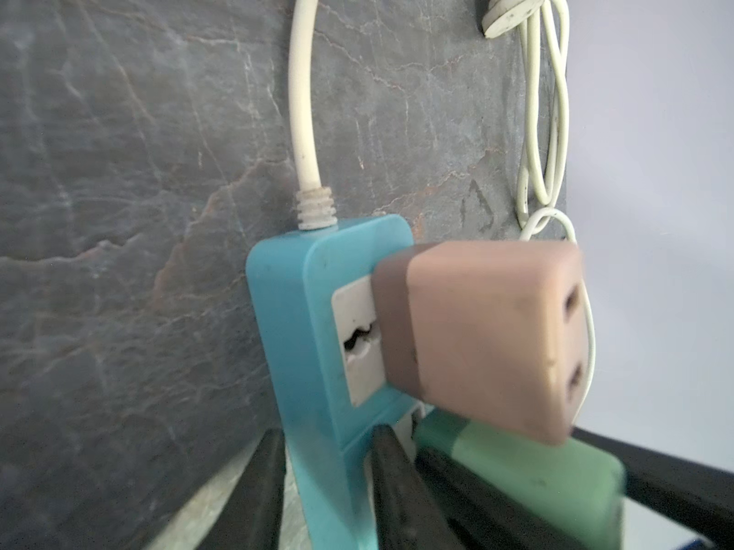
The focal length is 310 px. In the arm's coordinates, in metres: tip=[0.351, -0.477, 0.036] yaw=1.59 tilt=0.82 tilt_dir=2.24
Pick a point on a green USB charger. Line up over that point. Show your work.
Green USB charger: at (542, 475)
Going straight down, the gripper lands at: (318, 448)
Gap right in the picture ~ 0.027 m
Gap up in the picture ~ 0.004 m
Picture right, in the arm's axes = (cos(yaw), sin(yaw)) = (cos(1.59), sin(1.59)) = (-0.019, 1.000)
Picture up, in the arm's axes = (-sin(yaw), cos(yaw)) = (-1.000, -0.019)
Move = gap right * picture right + gap up * picture up = 0.027 * (-0.019, 1.000) + 0.004 * (-1.000, -0.019) = (-0.005, 0.027) m
Goal = tip + move = (0.351, -0.477) + (-0.005, 0.027) = (0.346, -0.450) m
Length of the move = sqrt((-0.005)**2 + 0.027**2) = 0.027 m
Lined up before the move (within 0.02 m)? 0.027 >= 0.02, so no
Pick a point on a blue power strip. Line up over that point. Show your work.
Blue power strip: at (304, 310)
Going straight down, the gripper lands at: (318, 448)
Gap right in the picture ~ -0.011 m
Gap up in the picture ~ 0.041 m
Picture right, in the arm's axes = (cos(yaw), sin(yaw)) = (cos(1.59), sin(1.59)) = (-0.019, 1.000)
Picture up, in the arm's axes = (-sin(yaw), cos(yaw)) = (-1.000, -0.019)
Move = gap right * picture right + gap up * picture up = -0.011 * (-0.019, 1.000) + 0.041 * (-1.000, -0.019) = (-0.041, -0.012) m
Goal = tip + move = (0.351, -0.477) + (-0.041, -0.012) = (0.310, -0.489) m
Length of the move = sqrt((-0.041)**2 + (-0.012)**2) = 0.043 m
Lined up before the move (within 0.02 m)? 0.043 >= 0.02, so no
